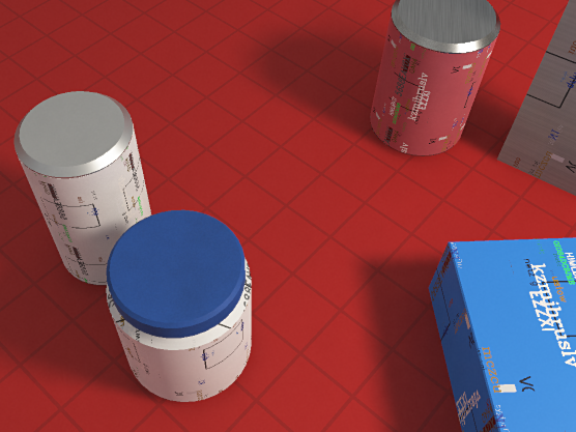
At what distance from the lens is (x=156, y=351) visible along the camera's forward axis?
13.18 inches

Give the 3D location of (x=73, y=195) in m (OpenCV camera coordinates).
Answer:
(-0.119, -0.011, 0.356)

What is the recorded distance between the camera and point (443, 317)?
420 millimetres

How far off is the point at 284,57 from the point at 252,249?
20.6 cm

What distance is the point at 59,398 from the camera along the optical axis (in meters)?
0.393

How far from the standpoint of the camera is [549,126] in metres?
0.474

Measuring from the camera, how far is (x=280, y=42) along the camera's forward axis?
59.6cm

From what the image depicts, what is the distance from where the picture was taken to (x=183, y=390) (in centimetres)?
37.5

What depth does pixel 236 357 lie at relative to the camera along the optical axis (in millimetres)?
377

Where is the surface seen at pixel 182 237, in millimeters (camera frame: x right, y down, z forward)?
(-56, 12, 348)

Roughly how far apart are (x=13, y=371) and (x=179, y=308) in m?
0.149

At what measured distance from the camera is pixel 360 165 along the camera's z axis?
0.514 m

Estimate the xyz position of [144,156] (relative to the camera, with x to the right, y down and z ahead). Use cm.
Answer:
(-11.3, -4.6, 50.9)

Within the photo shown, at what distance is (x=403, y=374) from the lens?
41.4cm

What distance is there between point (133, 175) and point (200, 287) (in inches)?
3.50
